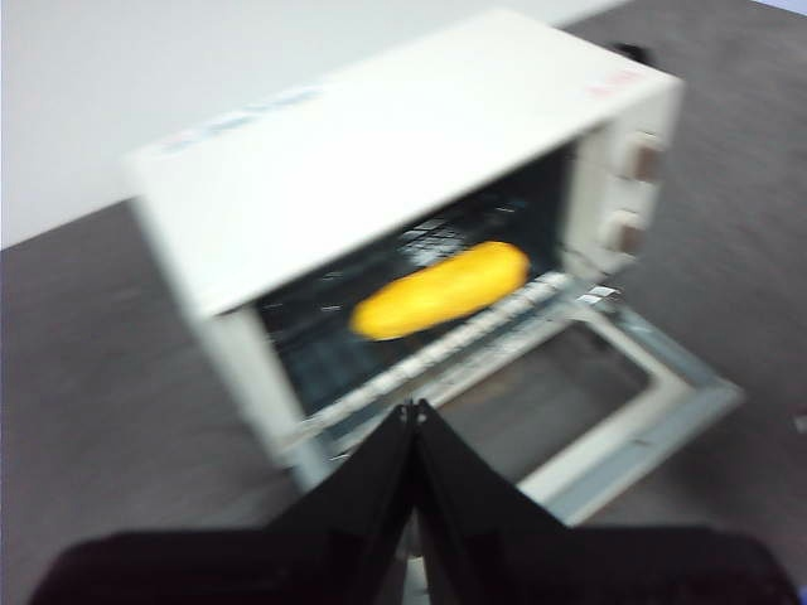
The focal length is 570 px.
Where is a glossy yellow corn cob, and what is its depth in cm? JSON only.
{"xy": [452, 289], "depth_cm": 41.9}
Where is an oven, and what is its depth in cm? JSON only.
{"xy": [494, 129], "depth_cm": 39.1}
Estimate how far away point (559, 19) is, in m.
0.944
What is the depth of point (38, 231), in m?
0.747
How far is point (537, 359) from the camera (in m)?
0.503
